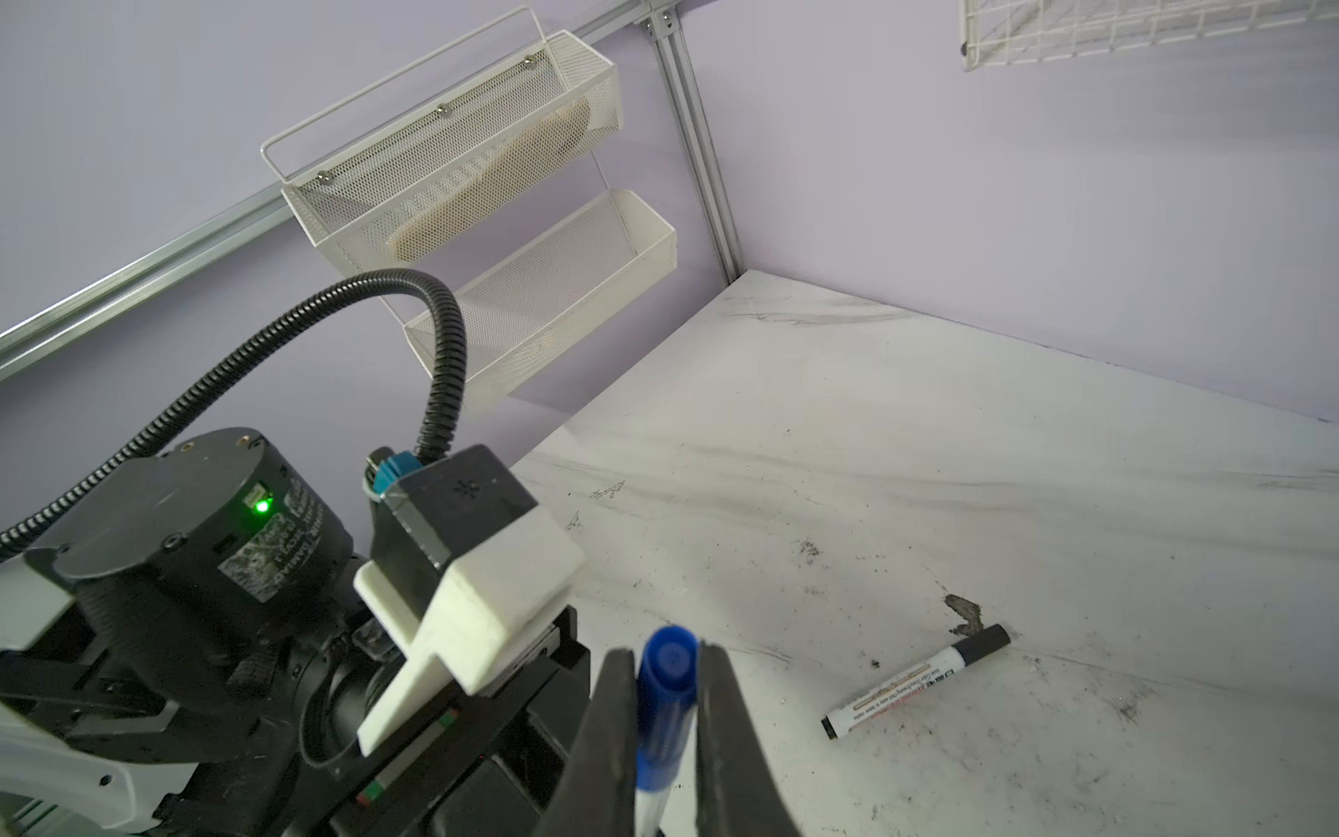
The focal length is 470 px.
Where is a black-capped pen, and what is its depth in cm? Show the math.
Position in the image: (915, 681)
Endpoints: (824, 730), (1005, 630)
Apparent size = √((1005 - 824)² + (730 - 630)²) = 207 px
Real size ≈ 13.8 cm
Distance from the camera = focal length · real size / apparent size = 470 · 13.8 / 207 = 31.3 cm
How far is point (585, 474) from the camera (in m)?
0.611
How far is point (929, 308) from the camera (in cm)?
55.7
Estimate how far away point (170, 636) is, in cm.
13.8
